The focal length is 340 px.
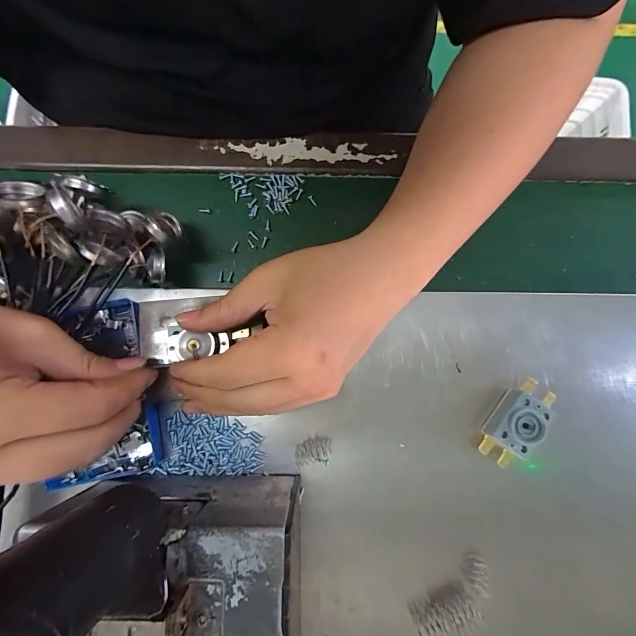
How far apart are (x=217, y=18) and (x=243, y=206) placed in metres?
0.117

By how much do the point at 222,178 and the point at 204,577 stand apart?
265mm

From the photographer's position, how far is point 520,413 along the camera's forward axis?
21.6cm

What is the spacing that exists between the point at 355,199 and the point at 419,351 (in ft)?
0.446

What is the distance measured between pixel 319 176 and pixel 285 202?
1.41 inches

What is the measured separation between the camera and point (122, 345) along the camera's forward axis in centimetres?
23.5

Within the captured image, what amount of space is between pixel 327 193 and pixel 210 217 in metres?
0.098

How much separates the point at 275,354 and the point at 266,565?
0.304 feet

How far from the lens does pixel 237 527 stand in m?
0.153

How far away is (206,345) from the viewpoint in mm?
197

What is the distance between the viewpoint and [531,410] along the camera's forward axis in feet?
0.709

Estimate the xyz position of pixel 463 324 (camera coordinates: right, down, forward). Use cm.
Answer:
(10.8, 0.5, 24.9)

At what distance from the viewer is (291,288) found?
18.2 centimetres

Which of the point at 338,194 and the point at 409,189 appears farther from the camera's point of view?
the point at 338,194

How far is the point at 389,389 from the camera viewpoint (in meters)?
0.246

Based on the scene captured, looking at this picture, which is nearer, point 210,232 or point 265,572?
point 265,572

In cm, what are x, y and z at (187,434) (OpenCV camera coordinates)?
(-9.0, 8.0, 23.1)

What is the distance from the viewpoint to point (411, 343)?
0.778ft

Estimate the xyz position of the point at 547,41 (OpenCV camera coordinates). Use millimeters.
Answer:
(142, -171, 208)

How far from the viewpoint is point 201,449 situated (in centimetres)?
22.8

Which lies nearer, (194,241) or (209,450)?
(209,450)
